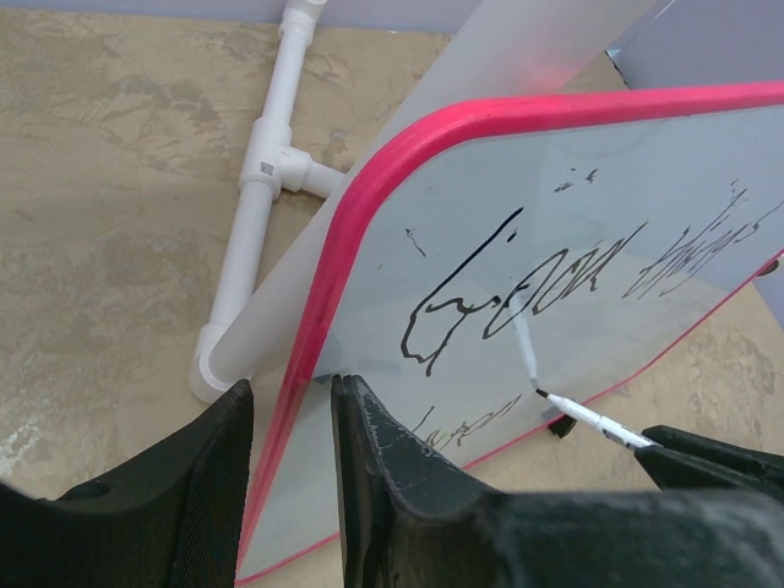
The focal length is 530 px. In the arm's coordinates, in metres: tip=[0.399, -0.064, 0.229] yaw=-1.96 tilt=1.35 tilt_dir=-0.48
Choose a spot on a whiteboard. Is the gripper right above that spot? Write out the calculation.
Whiteboard: at (597, 205)
Going straight down, the gripper lands at: (300, 385)
Gap right in the image ~ 0.070 m
Gap up in the image ~ 0.046 m
Image right, in the arm's axes = (cos(yaw), sin(yaw)) = (cos(-1.96), sin(-1.96)) = (-0.379, -0.925)
Image up, in the arm's axes = (-sin(yaw), cos(yaw)) = (0.925, -0.379)
Move = gap right * image right + gap up * image up = 0.070 * (-0.379, -0.925) + 0.046 * (0.925, -0.379) = (0.016, -0.082) m
New position = tip + move = (0.399, -0.064) + (0.016, -0.082) = (0.415, -0.146) m
Length of the move = sqrt(0.016**2 + (-0.082)**2) = 0.084 m
Lined up (within 0.02 m)? 0.084 >= 0.02, so no
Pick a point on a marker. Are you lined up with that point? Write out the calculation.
Marker: at (618, 434)
Going straight down, the gripper lands at: (300, 385)
Gap right in the image ~ 0.209 m
Gap up in the image ~ 0.021 m, after correcting for the viewing angle (in raw pixels, the point is below the landing spot)
Image right, in the arm's axes = (cos(yaw), sin(yaw)) = (cos(-1.96), sin(-1.96)) = (-0.379, -0.925)
Image up, in the arm's axes = (-sin(yaw), cos(yaw)) = (0.925, -0.379)
Move = gap right * image right + gap up * image up = 0.209 * (-0.379, -0.925) + 0.021 * (0.925, -0.379) = (-0.060, -0.201) m
New position = tip + move = (0.399, -0.064) + (-0.060, -0.201) = (0.339, -0.265) m
Length of the move = sqrt((-0.060)**2 + (-0.201)**2) = 0.210 m
Lined up (within 0.02 m)? 0.210 >= 0.02, so no
